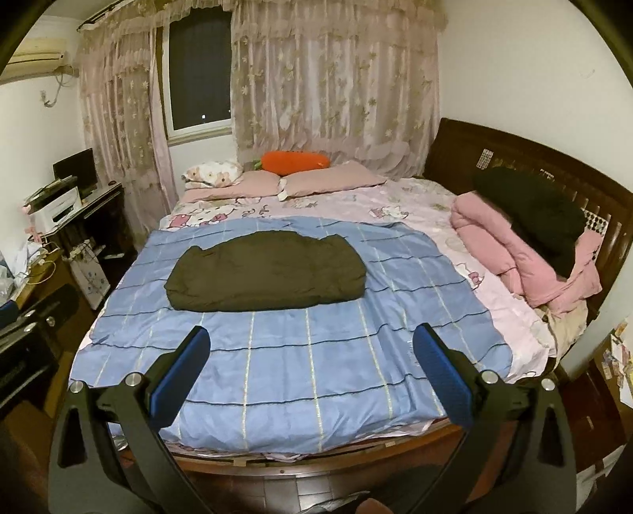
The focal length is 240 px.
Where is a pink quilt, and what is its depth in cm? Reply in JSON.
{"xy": [514, 257], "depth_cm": 67.0}
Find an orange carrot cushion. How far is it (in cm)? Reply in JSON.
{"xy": [296, 162], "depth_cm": 165.8}
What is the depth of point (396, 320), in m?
0.633
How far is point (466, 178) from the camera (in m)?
1.434
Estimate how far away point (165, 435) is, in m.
0.355
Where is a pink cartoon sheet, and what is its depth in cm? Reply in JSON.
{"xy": [356, 201], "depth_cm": 137.7}
